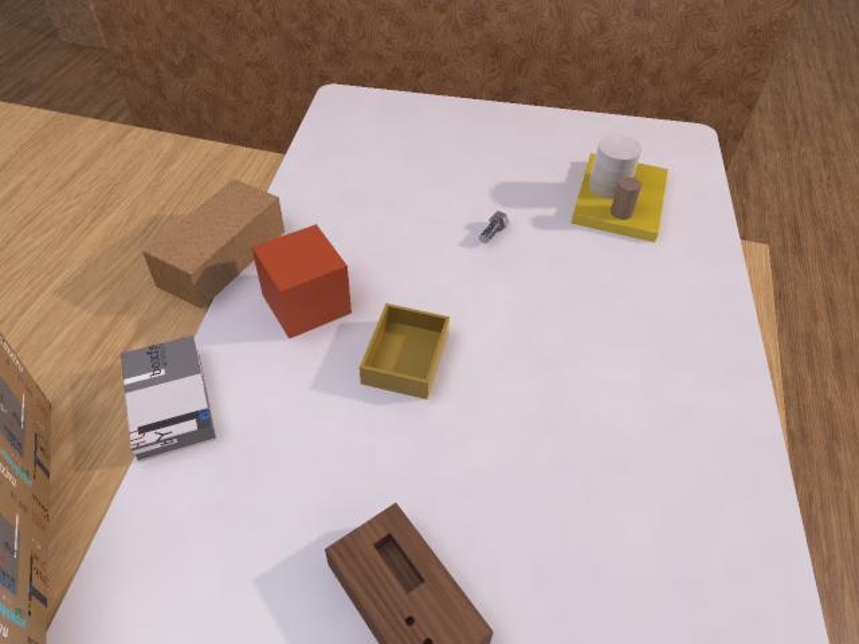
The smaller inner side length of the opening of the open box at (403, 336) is 4.7 cm.
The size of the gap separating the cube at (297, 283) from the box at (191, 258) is 3.2 cm.
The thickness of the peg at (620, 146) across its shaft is 3.9 cm.
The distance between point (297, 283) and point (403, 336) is 9.4 cm.
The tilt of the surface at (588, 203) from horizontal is 0 deg.
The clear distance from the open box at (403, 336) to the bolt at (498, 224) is 10.9 cm.
